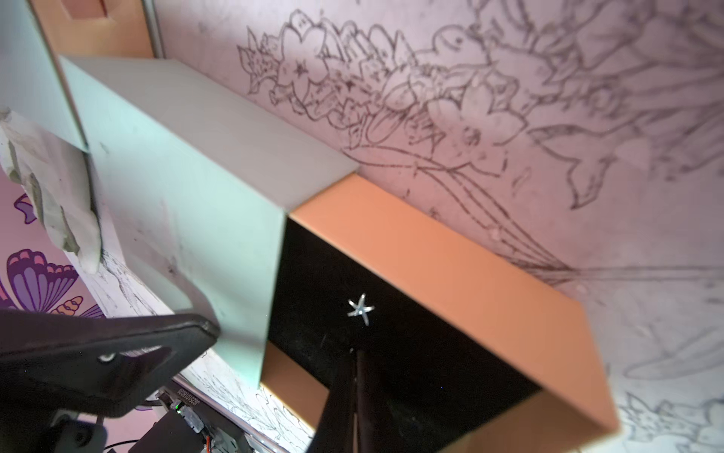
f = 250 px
1. depth check: point 94,245 vs point 98,416, which is farther
Options: point 98,416 | point 94,245
point 94,245
2. Depth check: is point 633,339 in front of point 111,364 from the camera's point of view?
Options: No | Yes
Yes
3. What is the depth value of point 272,132?
Options: 1.8cm | 3.8cm | 8.0cm
8.0cm
4. depth of point 514,268
Options: 3.7cm | 6.9cm | 1.1cm | 2.0cm
6.9cm
5. So is point 290,43 further from the camera than 10cm, would you say?
Options: No | Yes
No
6. Point 633,339 is how far from point 111,364?
Options: 18.8cm | 27.8cm | 60.7cm | 41.1cm
18.8cm
